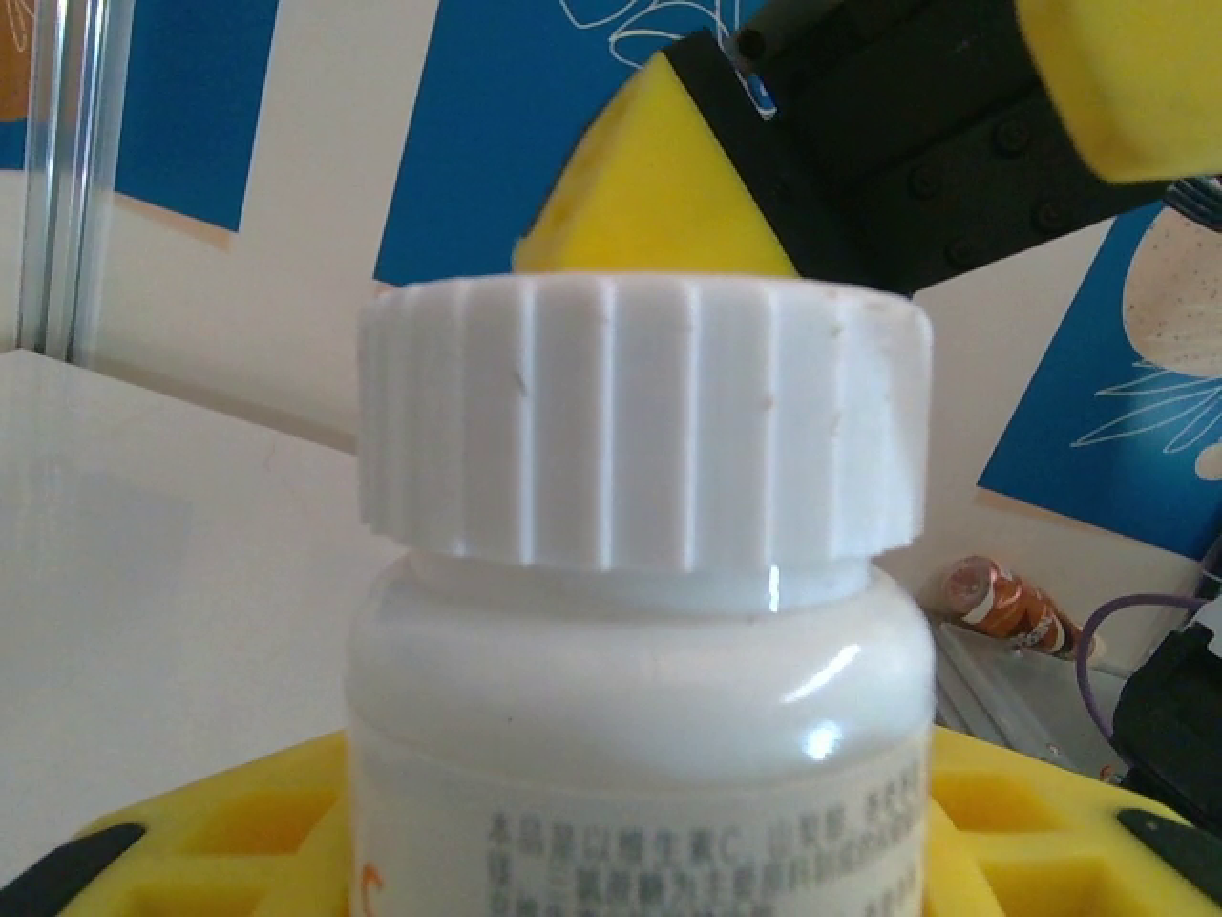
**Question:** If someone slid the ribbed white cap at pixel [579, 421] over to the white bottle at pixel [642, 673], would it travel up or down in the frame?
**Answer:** down

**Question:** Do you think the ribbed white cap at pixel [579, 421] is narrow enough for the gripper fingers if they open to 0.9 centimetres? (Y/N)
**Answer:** N

